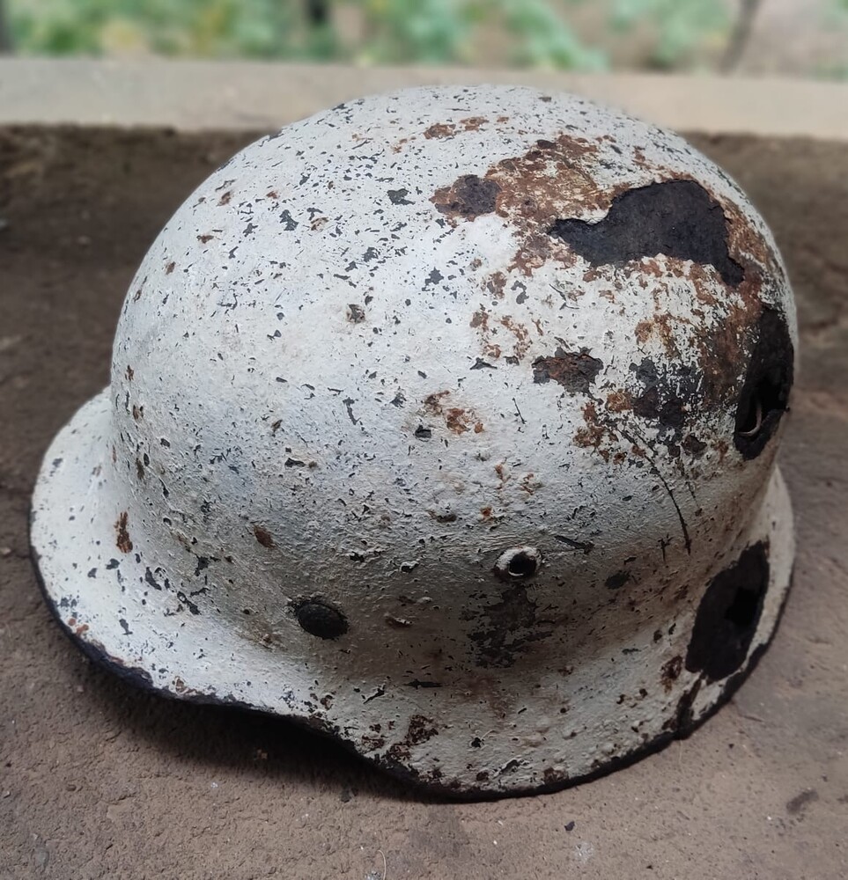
[request] How much distance separates the camera from the helmet seen at <444, 440>, in m?
[reply] 0.458 m.
[request] How far does the helmet brim lie from the point of view of this shot, in m?
[reply] 0.514 m.
[request] From the camera's point of view, is pixel <801, 492> more than 1.2 m away?
[reply] No.
[request] Please give distance of the helmet brim seen at <273, 685> from the helmet seen at <444, 440>. Report lengths in m.
[reply] 0.117 m.
[request] Depth of pixel <732, 491> from the viewer, in m?
[reply] 0.505 m.
[request] Guess how far pixel <142, 553> is from the lens. Report lengths in m.
[reply] 0.527 m.
